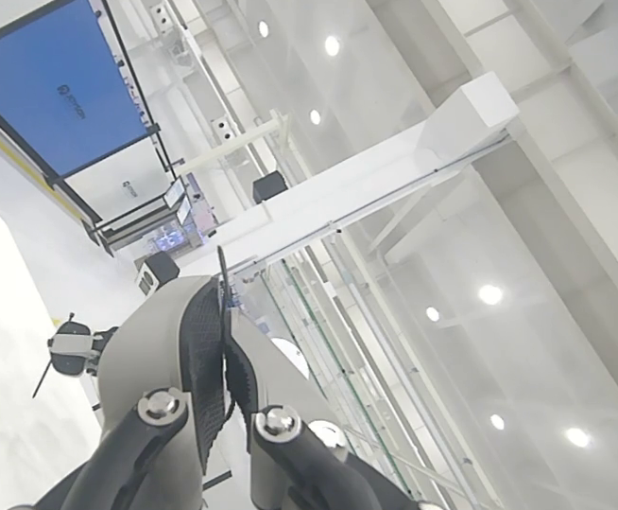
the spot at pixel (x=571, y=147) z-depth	3.12 m
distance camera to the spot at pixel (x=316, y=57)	5.05 m
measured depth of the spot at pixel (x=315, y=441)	0.08 m
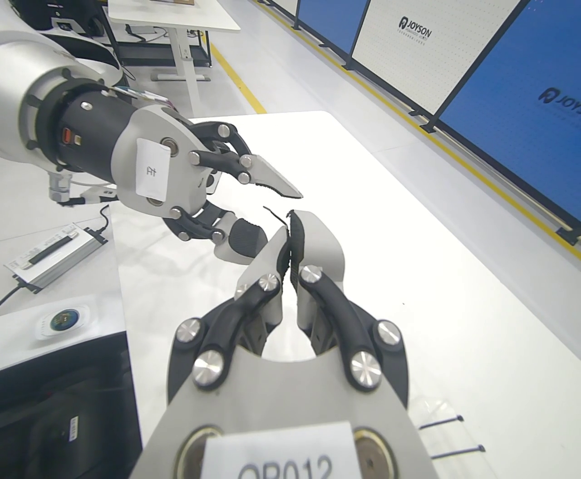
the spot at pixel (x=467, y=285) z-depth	0.38 m
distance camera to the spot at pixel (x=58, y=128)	0.12 m
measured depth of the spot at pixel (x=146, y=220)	0.32 m
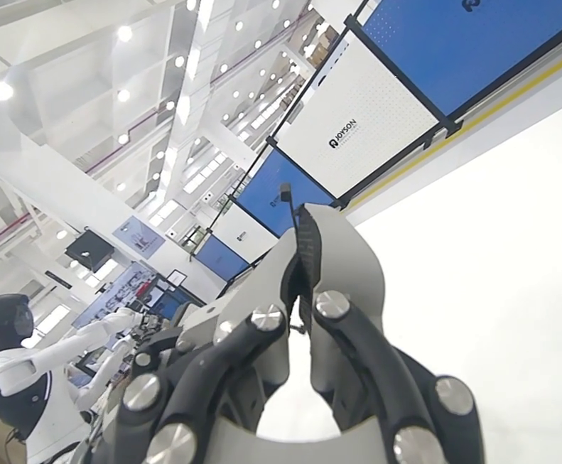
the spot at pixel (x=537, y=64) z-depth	1.73 m
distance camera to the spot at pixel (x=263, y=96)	7.49 m
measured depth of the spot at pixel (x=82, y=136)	6.66 m
